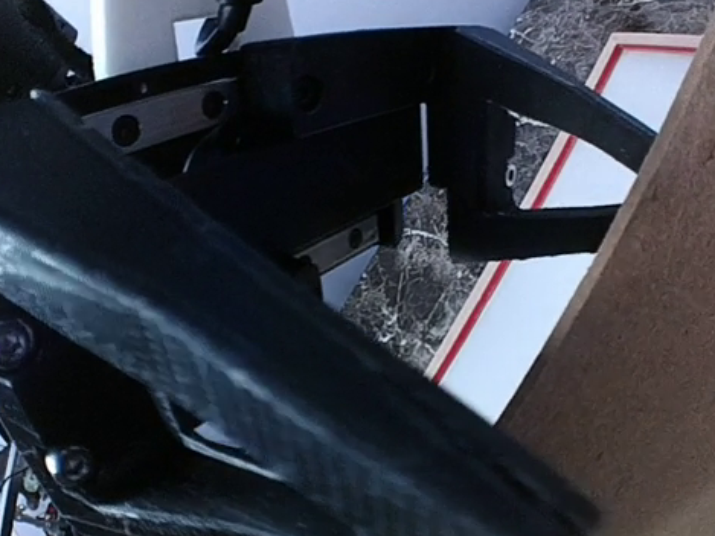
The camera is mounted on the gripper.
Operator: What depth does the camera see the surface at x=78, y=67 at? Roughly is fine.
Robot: 13 cm
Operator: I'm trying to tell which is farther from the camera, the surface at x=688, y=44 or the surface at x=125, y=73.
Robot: the surface at x=688, y=44
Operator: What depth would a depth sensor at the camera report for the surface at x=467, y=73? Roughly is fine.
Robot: 12 cm
